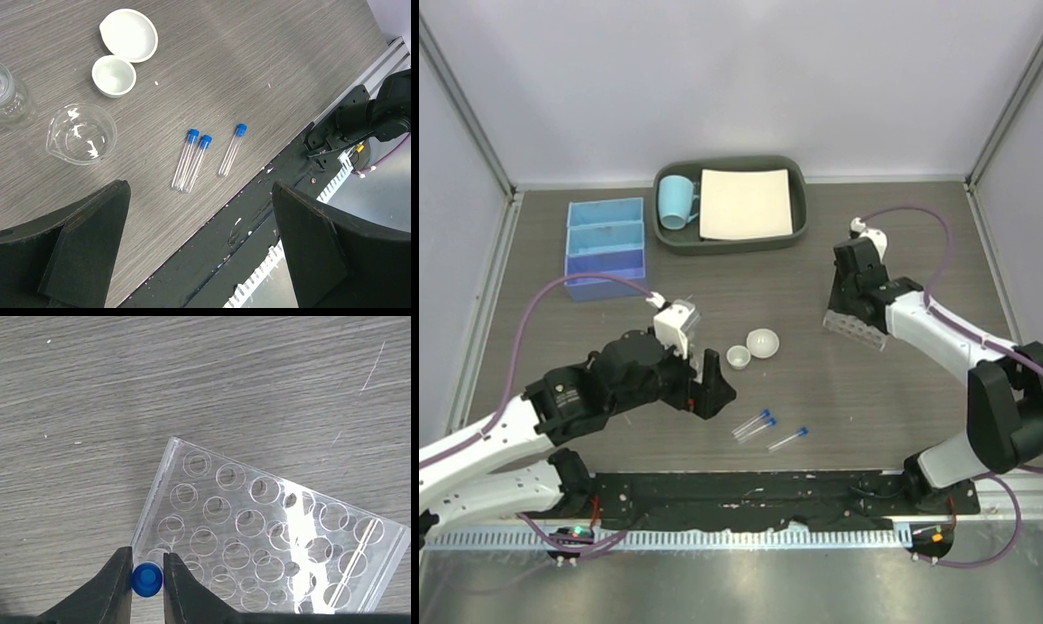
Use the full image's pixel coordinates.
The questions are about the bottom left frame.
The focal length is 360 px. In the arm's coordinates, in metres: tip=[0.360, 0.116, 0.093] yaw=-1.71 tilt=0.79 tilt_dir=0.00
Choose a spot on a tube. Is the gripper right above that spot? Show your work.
Tube: at (148, 579)
Where the gripper would land: (146, 562)
Offset right in the picture ≈ 0.003 m
Offset up in the picture ≈ -0.004 m
Picture right, in the arm's axes = (cos(yaw), sin(yaw)) = (cos(-1.71), sin(-1.71)) = (-0.139, -0.990)
Picture up, in the arm's axes = (-sin(yaw), cos(yaw)) = (0.990, -0.139)
Move = offset right × picture right + offset up × picture up = 0.003 × (-0.139, -0.990) + (-0.004) × (0.990, -0.139) = (-0.004, -0.002) m
Target = tip + move = (0.360, 0.116) + (-0.004, -0.002) = (0.356, 0.114) m
Distance to move = √((-0.004)² + (-0.002)²) = 0.004 m
Lined up (within 0.02 m)? 0.004 < 0.02, so yes
